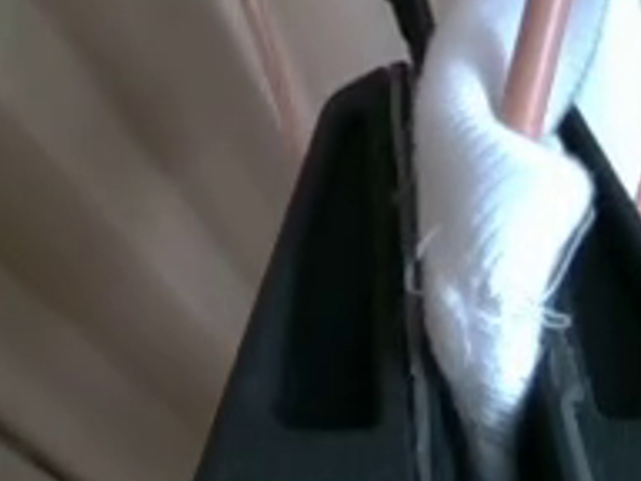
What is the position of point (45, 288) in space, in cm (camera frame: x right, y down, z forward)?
(-22.5, 3.8, 90.6)

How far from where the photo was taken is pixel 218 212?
1.067 metres

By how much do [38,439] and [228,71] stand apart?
0.367 metres

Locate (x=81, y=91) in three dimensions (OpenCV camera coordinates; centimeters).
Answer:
(-18.4, -11.6, 83.8)

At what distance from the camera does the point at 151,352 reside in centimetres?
107.5

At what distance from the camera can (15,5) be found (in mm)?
737

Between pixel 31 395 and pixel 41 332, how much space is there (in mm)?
61

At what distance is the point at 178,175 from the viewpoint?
0.990 m

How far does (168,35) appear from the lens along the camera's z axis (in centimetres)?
89.2

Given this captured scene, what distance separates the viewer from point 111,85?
864mm

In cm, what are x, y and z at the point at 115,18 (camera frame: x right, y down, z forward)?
(-15.8, -17.2, 83.1)

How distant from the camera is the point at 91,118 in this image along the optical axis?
86.2cm

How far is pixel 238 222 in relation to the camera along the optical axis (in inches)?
43.26

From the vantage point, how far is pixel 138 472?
1139mm
